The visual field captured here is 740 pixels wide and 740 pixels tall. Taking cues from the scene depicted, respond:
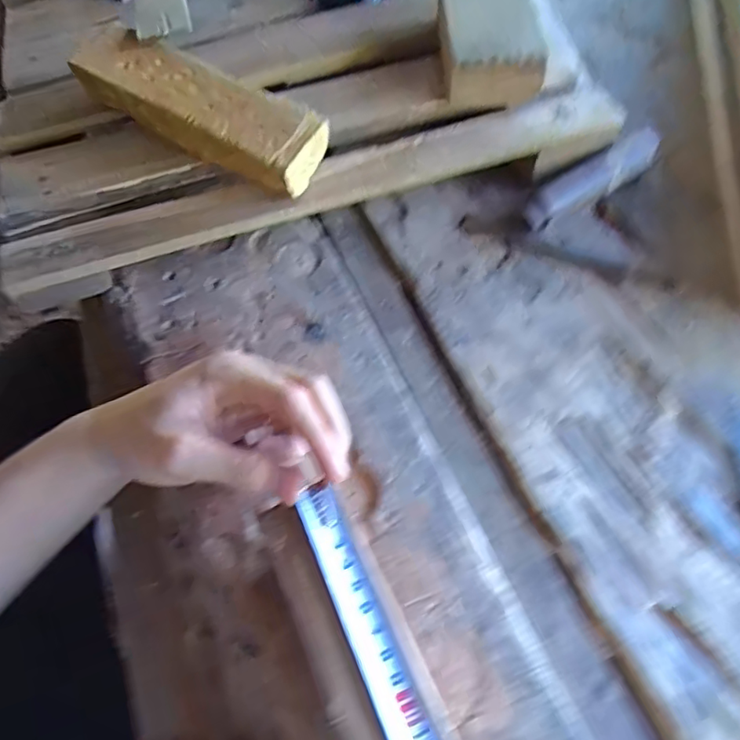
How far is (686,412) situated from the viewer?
36.8 centimetres

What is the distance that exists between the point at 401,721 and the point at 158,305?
12.39 inches

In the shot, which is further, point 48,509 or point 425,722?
point 48,509

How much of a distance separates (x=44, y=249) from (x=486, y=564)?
1.213 feet

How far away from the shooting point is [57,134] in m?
0.471

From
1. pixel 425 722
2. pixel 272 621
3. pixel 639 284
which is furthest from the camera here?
pixel 639 284

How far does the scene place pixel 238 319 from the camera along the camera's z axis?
0.415 metres

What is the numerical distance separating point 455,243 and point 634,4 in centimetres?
37.5

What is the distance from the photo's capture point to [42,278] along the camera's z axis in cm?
39.7

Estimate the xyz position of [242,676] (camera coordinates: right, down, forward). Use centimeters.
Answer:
(-6.7, 15.9, 30.6)

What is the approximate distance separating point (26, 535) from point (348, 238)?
0.299m

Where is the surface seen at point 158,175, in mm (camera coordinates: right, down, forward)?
(-165, -151, 436)

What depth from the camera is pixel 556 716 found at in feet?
0.951

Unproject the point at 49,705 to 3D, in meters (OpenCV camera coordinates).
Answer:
(-0.221, 0.231, 0.399)

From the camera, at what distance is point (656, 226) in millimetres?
440

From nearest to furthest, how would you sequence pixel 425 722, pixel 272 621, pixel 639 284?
pixel 425 722 < pixel 272 621 < pixel 639 284

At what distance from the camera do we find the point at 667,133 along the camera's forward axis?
48.5 centimetres

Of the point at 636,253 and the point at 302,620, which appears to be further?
the point at 636,253

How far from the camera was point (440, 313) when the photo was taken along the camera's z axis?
16.31 inches

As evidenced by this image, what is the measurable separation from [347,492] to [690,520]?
0.195m

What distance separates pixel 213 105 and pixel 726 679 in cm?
46.1

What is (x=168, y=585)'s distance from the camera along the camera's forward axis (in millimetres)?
339

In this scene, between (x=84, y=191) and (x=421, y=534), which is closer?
(x=421, y=534)
